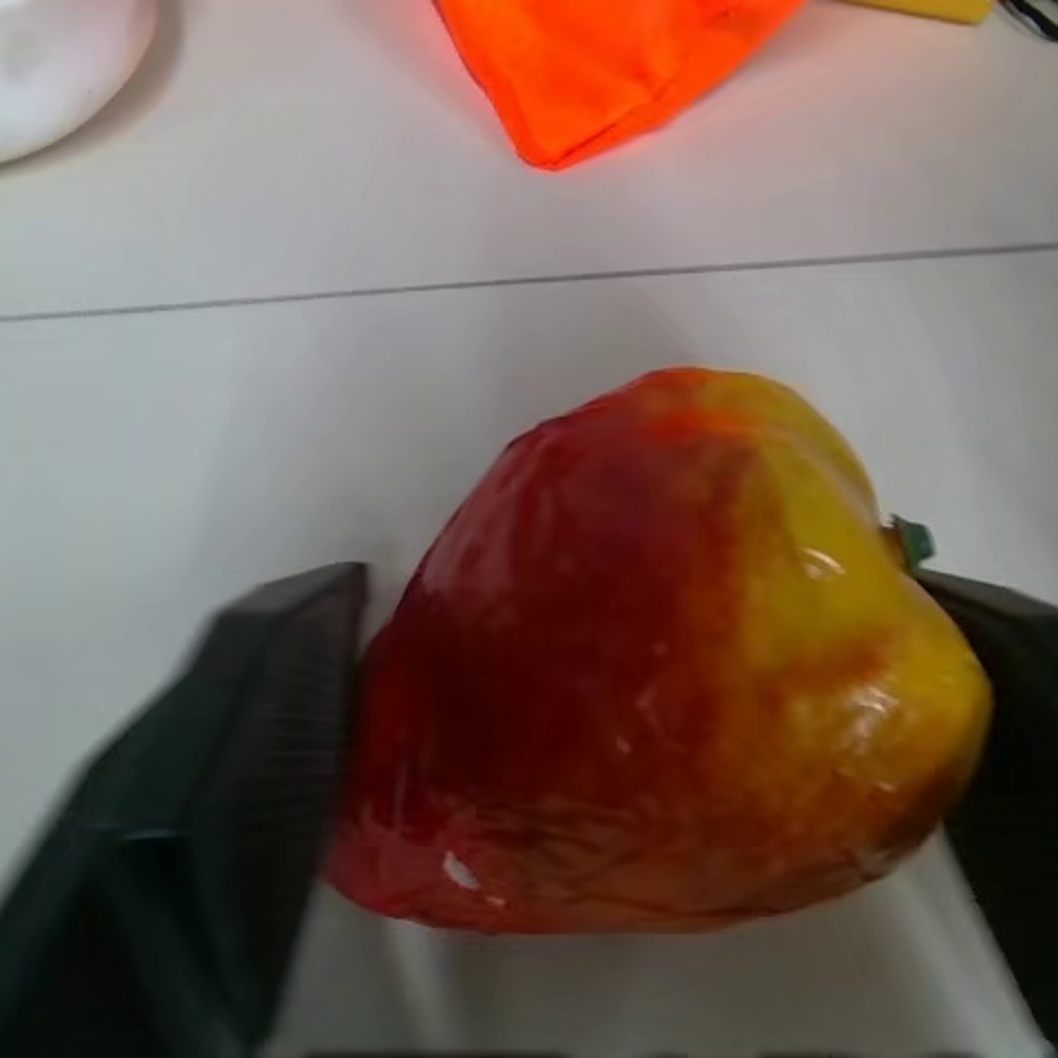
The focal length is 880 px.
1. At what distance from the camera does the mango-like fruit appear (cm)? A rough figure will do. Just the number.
7
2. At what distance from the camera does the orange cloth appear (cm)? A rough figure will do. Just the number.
16
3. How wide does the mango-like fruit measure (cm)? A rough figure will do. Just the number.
6
